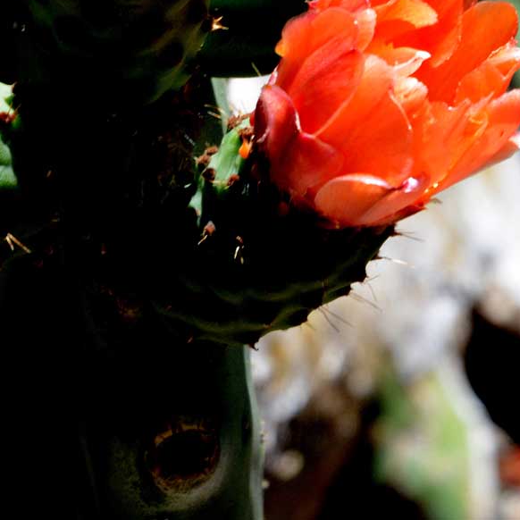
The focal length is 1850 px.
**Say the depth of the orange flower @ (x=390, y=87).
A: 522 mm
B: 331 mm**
B

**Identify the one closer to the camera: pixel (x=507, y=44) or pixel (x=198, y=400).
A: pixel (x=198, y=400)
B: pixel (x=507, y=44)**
B

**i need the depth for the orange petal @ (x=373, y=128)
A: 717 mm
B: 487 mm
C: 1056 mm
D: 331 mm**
D

